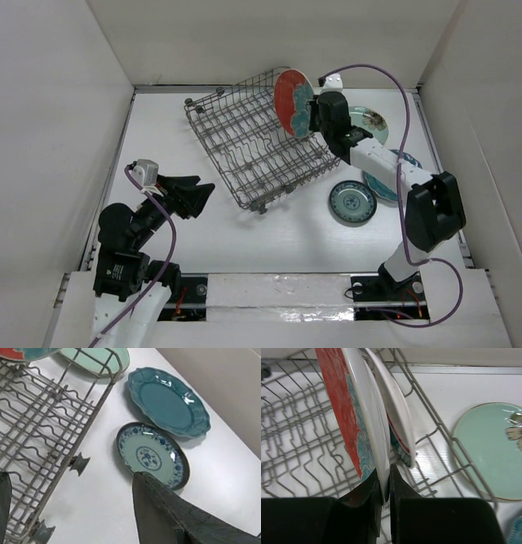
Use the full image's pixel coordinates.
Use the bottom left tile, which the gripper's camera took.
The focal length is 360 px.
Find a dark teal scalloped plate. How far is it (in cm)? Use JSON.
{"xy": [169, 400], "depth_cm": 79.6}
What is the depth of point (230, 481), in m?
0.718
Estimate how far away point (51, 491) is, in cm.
41.4
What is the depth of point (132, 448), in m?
0.646
